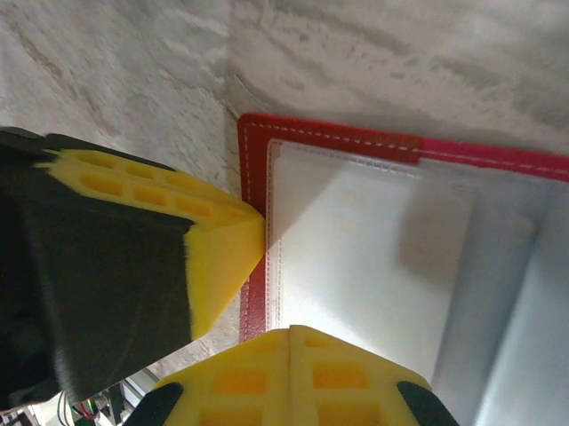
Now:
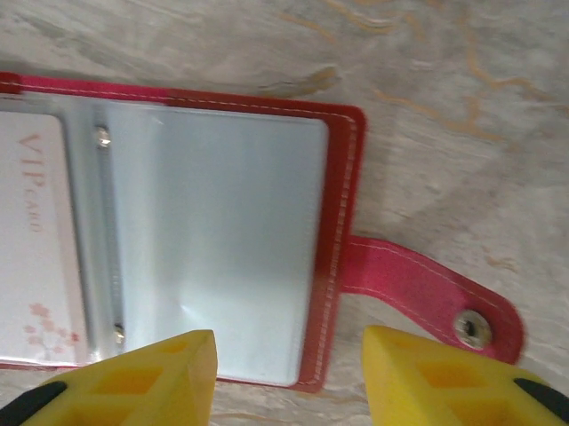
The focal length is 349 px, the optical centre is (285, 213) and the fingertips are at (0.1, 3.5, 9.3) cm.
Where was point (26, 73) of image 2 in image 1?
[427, 135]
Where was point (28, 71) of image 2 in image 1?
[431, 133]
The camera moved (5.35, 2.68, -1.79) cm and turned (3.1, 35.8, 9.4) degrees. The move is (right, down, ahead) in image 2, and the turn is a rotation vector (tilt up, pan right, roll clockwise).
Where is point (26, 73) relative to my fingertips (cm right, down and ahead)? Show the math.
Same point in image 1: (427, 135)
Lens distortion: small
With the camera's turn undone = (427, 135) rotated by (-3.1, -35.8, -9.4) degrees = (188, 154)
Disparity in x = 188 - 26 = 162 px
Pixels from centre = 188 - 285 = -97 px
Depth = (focal length * move right - pixels from centre * move ahead) / disparity = (349 * 5.35 - (-97) * (-1.79)) / 162 = (1867.15 - 173.63) / 162 = 1693.52 / 162 = 10.5 cm
Right of the camera = (x - centre x) * depth / focal length = (26 - 285) * 10.5 / 349 = -7.8 cm
Down from the camera = (y - centre y) * depth / focal length = (73 - 213) * 10.5 / 349 = -4.2 cm
From the fingertips = (right, down, depth) - fingertips = (-7.8, -4.2, 10.5) - (0.1, 3.5, 9.3) = (-7.9, -7.7, 1.2) cm
Between the fingers? no
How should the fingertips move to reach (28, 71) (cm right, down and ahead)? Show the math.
Same point in image 1: (431, 133)
Lens distortion: small
With the camera's turn undone = (431, 133) rotated by (-3.1, -35.8, -9.4) degrees = (192, 152)
Disparity in x = 192 - 28 = 164 px
Pixels from centre = 192 - 285 = -93 px
Depth = (focal length * move right - pixels from centre * move ahead) / disparity = (349 * 5.35 - (-93) * (-1.79)) / 164 = (1867.15 - 166.47) / 164 = 1700.68 / 164 = 10.4 cm
Right of the camera ≈ -7.8 cm
Down from the camera ≈ -4.3 cm
From the fingertips = (right, down, depth) - fingertips = (-7.8, -4.3, 10.4) - (0.1, 3.5, 9.3) = (-7.9, -7.8, 1.1) cm
Between the fingers? no
